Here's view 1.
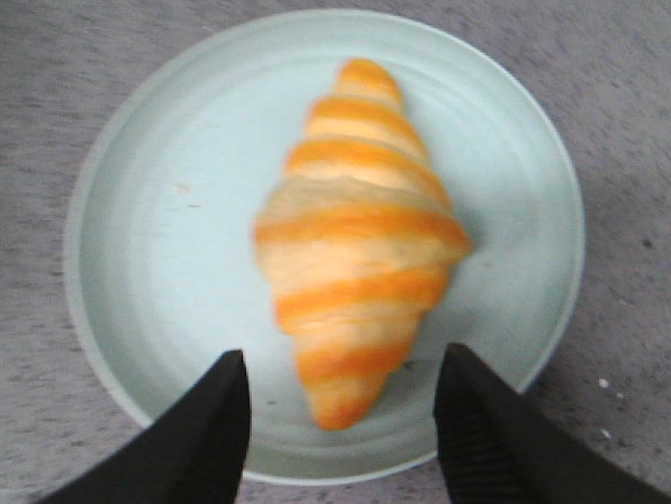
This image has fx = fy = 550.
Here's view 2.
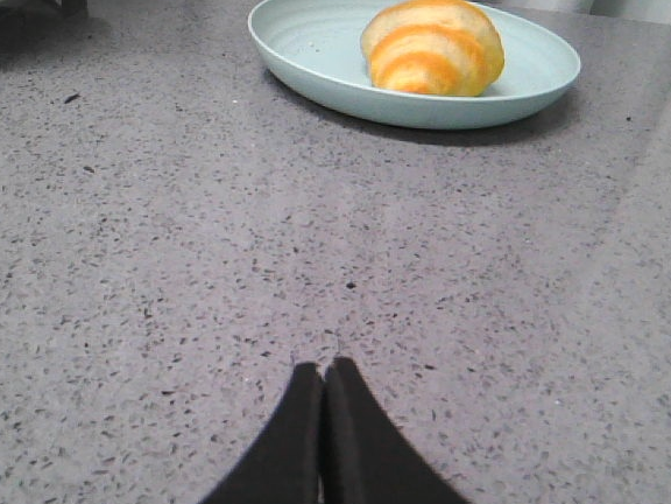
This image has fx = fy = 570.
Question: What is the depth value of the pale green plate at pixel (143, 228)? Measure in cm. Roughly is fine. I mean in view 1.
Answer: about 25 centimetres

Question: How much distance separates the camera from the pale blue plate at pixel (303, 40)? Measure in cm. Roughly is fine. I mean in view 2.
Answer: about 40 centimetres

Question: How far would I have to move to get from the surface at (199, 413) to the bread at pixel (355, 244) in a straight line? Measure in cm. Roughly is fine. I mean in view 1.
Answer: about 11 centimetres

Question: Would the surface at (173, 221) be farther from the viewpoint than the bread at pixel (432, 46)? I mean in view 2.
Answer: nope

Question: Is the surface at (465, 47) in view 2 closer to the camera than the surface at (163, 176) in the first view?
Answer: nope

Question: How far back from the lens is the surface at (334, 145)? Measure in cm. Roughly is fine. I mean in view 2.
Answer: about 29 centimetres

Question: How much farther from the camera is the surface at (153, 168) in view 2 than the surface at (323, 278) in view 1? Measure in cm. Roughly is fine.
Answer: 6 centimetres

